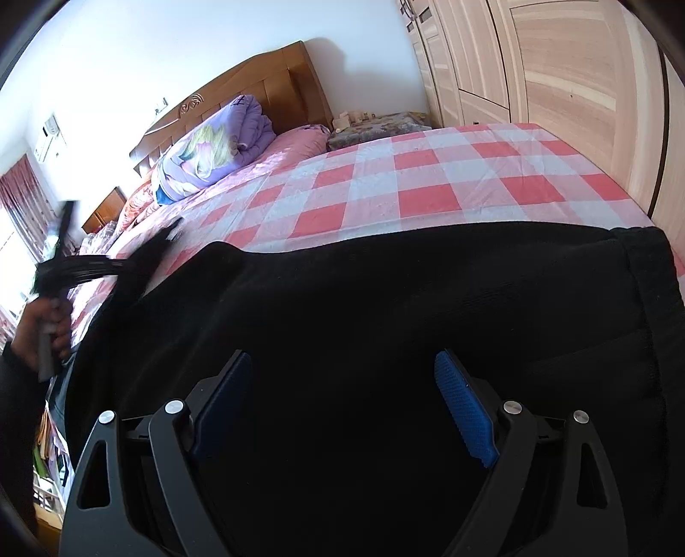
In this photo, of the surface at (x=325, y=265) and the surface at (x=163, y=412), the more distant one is the surface at (x=325, y=265).
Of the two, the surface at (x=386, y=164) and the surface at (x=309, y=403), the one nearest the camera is the surface at (x=309, y=403).
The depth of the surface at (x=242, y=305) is 175 mm.
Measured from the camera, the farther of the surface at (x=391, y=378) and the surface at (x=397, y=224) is the surface at (x=397, y=224).
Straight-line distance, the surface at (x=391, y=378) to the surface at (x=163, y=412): 95 mm.
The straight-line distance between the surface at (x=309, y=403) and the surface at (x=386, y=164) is 308 mm.
